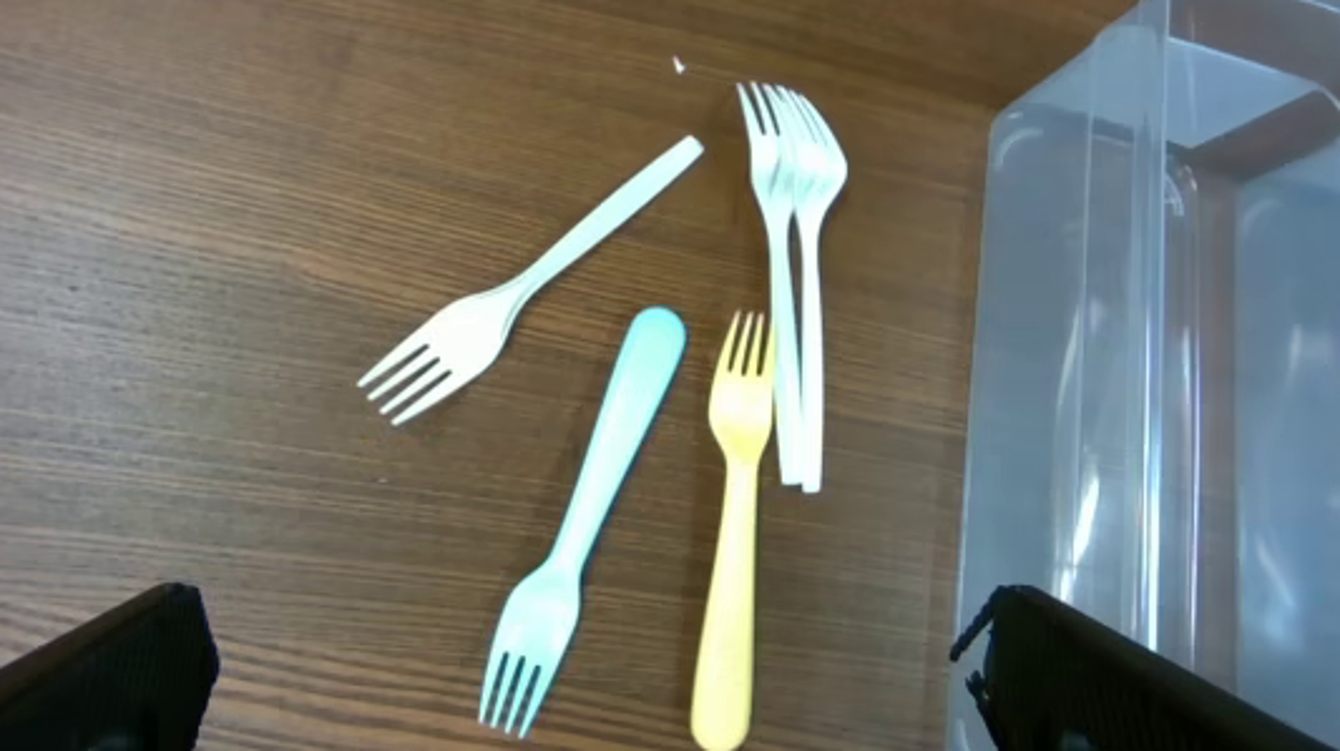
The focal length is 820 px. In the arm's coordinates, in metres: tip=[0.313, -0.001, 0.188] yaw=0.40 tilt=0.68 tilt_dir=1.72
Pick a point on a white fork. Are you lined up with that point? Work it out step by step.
White fork: at (441, 357)
Where the gripper would land if it went straight down: (486, 541)
Error right in the picture ≈ -0.018 m
Error up in the picture ≈ 0.064 m
Picture right, in the arm's axes = (cos(yaw), sin(yaw)) = (cos(0.40), sin(0.40)) = (0.921, 0.389)
Picture up, in the arm's axes = (-sin(yaw), cos(yaw)) = (-0.389, 0.921)
Move = error right × picture right + error up × picture up = -0.018 × (0.921, 0.389) + 0.064 × (-0.389, 0.921) = (-0.041, 0.052) m
New position = tip + move = (0.313, -0.001) + (-0.041, 0.052) = (0.272, 0.051) m
Distance to move = √((-0.041)² + 0.052²) = 0.066 m
Lined up (within 0.02 m)? 0.066 ≥ 0.02, so no
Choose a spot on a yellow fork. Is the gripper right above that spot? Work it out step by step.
Yellow fork: at (742, 380)
Where the gripper would land if it went straight down: (486, 541)
Error right in the picture ≈ 0.096 m
Error up in the picture ≈ 0.060 m
Picture right, in the arm's axes = (cos(yaw), sin(yaw)) = (cos(0.40), sin(0.40)) = (0.921, 0.389)
Picture up, in the arm's axes = (-sin(yaw), cos(yaw)) = (-0.389, 0.921)
Move = error right × picture right + error up × picture up = 0.096 × (0.921, 0.389) + 0.060 × (-0.389, 0.921) = (0.065, 0.093) m
New position = tip + move = (0.313, -0.001) + (0.065, 0.093) = (0.378, 0.092) m
Distance to move = √(0.065² + 0.093²) = 0.113 m
Lined up (within 0.02 m)? 0.113 ≥ 0.02, so no
